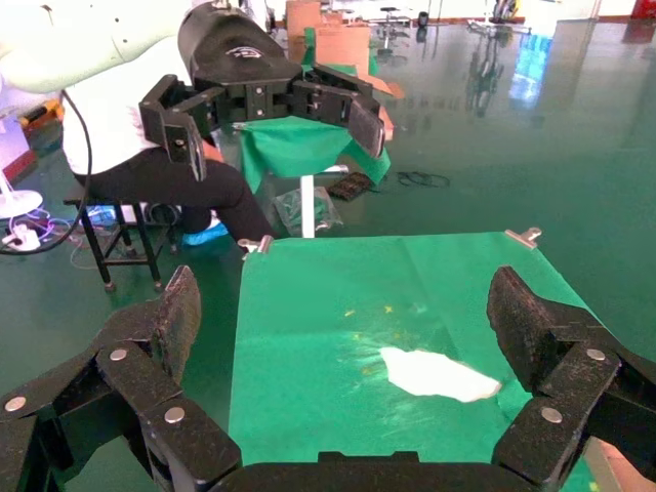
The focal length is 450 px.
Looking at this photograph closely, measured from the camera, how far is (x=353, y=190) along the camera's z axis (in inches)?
102.05

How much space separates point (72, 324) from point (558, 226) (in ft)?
7.462

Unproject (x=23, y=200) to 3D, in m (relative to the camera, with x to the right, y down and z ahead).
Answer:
(-1.679, -0.251, 2.385)

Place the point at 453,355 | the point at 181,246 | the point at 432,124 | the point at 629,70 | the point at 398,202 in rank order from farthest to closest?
the point at 629,70, the point at 432,124, the point at 398,202, the point at 181,246, the point at 453,355

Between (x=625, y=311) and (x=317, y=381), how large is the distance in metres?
1.623

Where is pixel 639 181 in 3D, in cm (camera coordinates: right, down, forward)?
(183.0, -37.8, 268.2)

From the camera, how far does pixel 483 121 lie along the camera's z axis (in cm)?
349.5

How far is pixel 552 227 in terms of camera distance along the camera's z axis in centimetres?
227.2

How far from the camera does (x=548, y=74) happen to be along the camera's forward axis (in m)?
4.500

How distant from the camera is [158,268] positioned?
77.86 inches

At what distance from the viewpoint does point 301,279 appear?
32.78 inches

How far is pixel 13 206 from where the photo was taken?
232.8cm

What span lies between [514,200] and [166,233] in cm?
184.2

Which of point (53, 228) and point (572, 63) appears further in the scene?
point (572, 63)

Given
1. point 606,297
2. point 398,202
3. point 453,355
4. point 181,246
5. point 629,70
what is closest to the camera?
point 453,355

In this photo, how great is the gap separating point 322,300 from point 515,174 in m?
2.336

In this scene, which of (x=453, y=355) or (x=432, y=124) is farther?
(x=432, y=124)

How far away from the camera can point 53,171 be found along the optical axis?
2.772 metres

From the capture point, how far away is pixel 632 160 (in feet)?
9.642

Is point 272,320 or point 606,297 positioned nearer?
point 272,320

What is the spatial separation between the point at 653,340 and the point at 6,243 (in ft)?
9.101

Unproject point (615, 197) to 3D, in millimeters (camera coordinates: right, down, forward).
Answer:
(1593, -270, 2523)

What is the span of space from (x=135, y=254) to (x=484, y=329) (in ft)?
5.689
